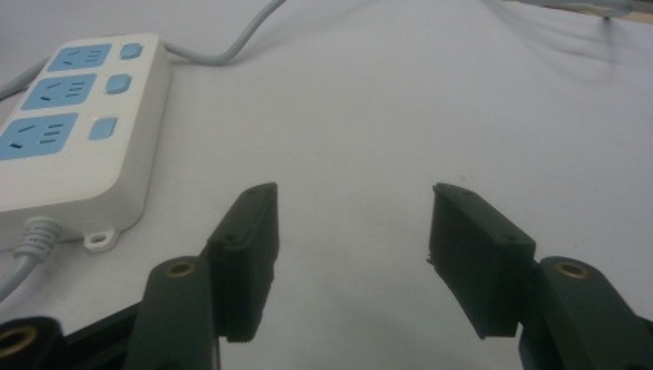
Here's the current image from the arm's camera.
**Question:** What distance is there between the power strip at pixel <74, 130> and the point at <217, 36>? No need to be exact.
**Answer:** around 17 centimeters

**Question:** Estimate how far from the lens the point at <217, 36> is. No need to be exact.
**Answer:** around 31 centimeters

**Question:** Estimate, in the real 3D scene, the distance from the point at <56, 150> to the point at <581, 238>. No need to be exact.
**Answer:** around 27 centimeters

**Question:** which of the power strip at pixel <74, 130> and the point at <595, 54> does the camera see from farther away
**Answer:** the point at <595, 54>

